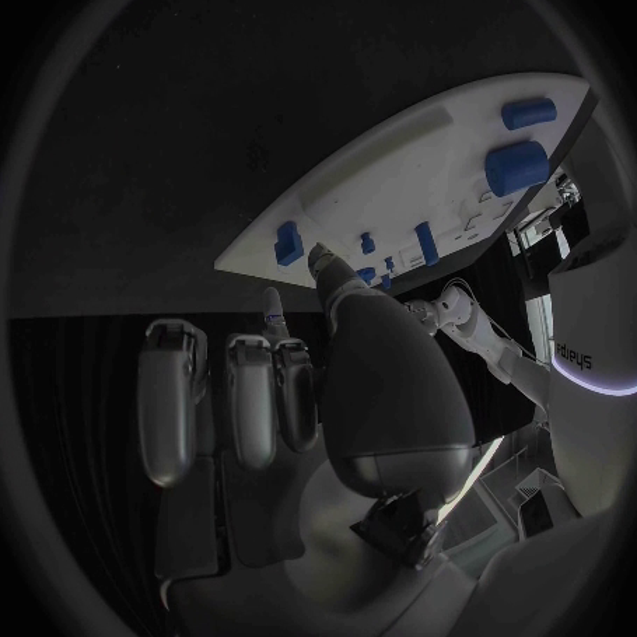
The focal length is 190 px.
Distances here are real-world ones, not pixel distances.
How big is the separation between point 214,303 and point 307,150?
0.818ft

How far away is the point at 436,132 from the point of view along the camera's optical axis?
0.075 metres

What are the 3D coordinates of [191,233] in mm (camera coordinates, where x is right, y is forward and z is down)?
(-107, 129, -57)

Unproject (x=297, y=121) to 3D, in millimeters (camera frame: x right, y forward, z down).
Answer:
(-12, 82, -88)

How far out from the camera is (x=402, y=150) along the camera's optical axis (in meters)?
0.088

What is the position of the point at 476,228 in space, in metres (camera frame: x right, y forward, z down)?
(0.267, 0.236, -0.120)

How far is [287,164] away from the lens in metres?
0.107

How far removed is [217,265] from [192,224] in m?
0.056

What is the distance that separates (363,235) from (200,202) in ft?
0.473

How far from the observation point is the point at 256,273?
224 mm

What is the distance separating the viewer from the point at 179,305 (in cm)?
23.9

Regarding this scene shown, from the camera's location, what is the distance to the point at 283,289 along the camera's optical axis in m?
0.321

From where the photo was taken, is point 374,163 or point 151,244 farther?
point 151,244

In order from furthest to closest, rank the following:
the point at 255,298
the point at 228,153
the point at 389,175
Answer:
the point at 255,298
the point at 389,175
the point at 228,153

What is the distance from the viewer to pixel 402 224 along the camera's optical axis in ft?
0.573

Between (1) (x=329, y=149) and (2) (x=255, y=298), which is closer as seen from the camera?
(1) (x=329, y=149)

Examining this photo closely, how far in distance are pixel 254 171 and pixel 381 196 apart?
0.092 metres

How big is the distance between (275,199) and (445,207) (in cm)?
19.8

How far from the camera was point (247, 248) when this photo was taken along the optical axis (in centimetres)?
16.9

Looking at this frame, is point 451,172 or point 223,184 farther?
point 451,172

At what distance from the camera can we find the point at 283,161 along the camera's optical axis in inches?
4.09

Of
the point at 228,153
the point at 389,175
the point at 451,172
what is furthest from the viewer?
the point at 451,172

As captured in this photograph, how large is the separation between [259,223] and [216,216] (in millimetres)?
36
